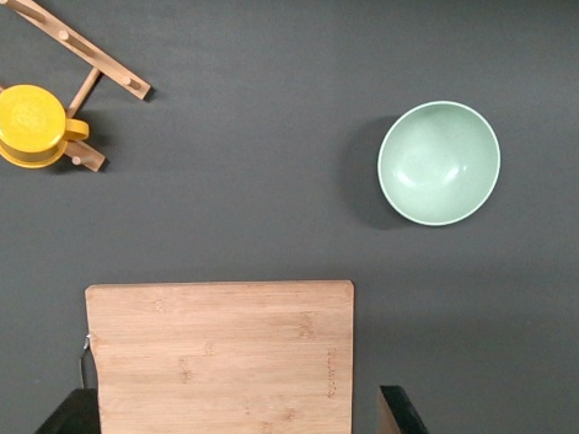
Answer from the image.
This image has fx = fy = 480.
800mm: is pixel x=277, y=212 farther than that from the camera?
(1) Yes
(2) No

2

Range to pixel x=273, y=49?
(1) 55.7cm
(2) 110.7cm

1

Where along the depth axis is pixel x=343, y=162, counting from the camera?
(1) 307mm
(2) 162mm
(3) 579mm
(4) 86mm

3

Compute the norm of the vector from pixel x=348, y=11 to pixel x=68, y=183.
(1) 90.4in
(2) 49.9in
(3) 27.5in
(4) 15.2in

4

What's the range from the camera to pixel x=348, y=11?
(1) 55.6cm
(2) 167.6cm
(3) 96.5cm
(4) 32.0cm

1

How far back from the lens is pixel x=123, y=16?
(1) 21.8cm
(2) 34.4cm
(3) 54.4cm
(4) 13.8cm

3

